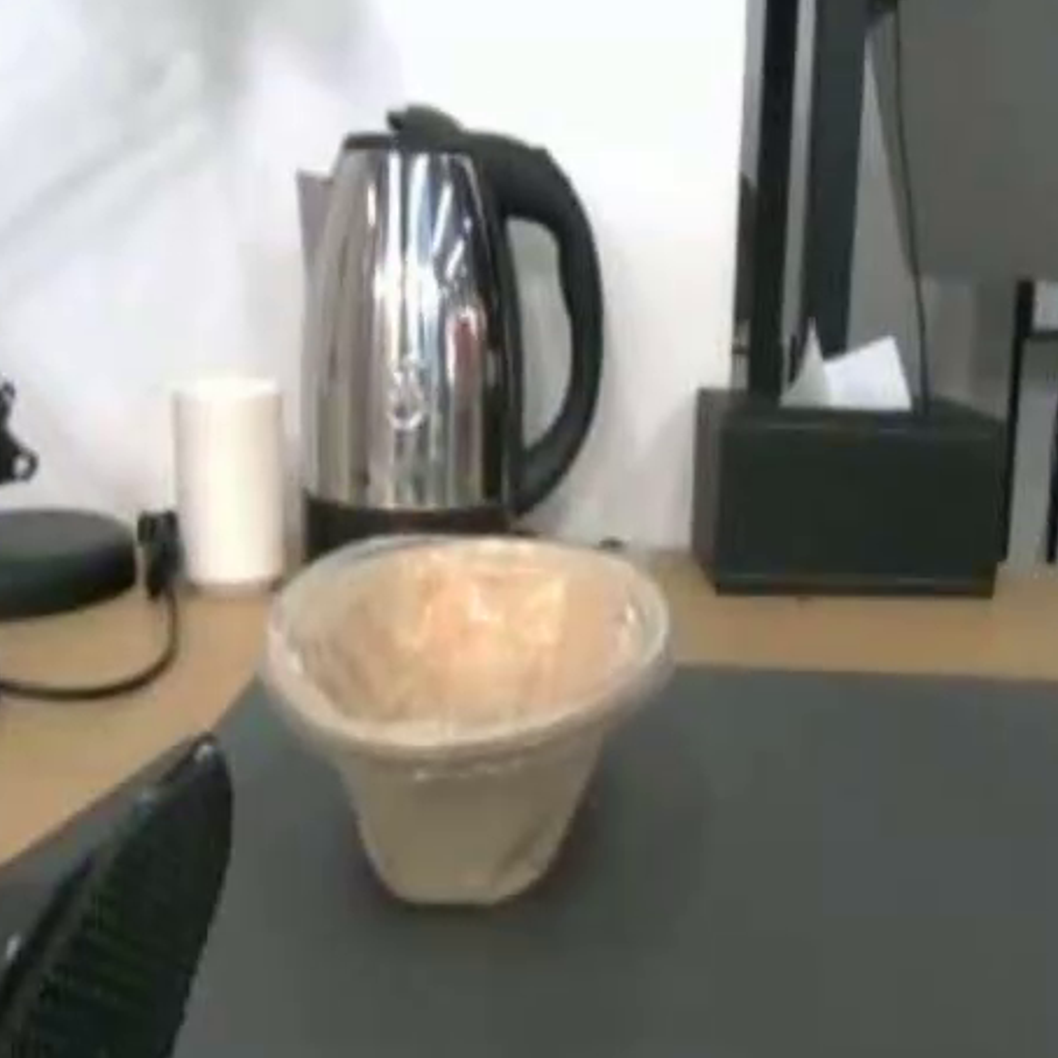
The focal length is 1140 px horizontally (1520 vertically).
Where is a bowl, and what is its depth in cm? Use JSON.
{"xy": [462, 676], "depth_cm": 48.9}
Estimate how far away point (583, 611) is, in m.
0.49
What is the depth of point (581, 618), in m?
0.49
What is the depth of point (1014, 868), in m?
0.42
